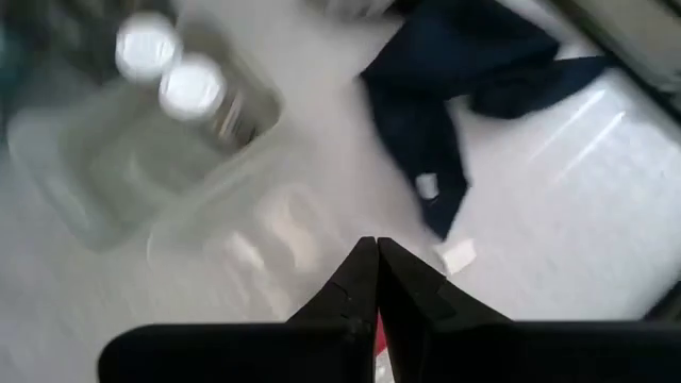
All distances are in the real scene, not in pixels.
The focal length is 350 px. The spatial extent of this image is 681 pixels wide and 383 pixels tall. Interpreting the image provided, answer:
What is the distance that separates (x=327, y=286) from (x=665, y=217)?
440 mm

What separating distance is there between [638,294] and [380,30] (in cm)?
38.4

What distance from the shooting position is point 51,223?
341 mm

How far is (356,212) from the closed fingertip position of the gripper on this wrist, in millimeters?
240

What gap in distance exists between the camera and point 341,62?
0.379 m

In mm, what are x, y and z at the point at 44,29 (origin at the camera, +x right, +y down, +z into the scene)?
(-284, -153, 320)

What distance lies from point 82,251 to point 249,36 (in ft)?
0.924

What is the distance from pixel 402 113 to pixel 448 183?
85 millimetres

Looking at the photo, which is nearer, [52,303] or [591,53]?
[52,303]

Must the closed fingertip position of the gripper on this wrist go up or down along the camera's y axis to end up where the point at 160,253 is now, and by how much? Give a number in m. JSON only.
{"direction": "down", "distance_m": 0.042}

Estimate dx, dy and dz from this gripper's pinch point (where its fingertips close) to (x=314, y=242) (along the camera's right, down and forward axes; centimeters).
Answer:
(-4.2, 3.0, 23.3)

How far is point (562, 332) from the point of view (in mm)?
35

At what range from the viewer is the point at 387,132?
34.8 cm

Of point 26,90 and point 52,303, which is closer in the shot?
point 52,303

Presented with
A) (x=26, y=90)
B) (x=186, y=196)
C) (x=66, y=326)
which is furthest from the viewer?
(x=26, y=90)

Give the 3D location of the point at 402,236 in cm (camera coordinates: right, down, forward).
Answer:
(5.6, 4.4, 34.6)

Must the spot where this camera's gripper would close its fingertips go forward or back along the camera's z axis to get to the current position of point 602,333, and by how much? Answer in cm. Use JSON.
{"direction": "back", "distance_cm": 7.5}

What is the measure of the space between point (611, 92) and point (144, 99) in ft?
1.645

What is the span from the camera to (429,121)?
35.0 cm

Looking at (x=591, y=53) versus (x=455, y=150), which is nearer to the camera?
(x=455, y=150)

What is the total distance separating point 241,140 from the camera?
32.8cm

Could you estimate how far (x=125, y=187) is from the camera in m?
0.347

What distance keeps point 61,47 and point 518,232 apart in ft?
1.522

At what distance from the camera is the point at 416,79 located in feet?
1.103

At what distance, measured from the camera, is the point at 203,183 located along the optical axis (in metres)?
0.270

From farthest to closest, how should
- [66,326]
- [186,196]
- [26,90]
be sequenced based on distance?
[26,90]
[66,326]
[186,196]

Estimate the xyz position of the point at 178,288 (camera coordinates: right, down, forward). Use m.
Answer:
(-0.163, 0.093, 0.331)
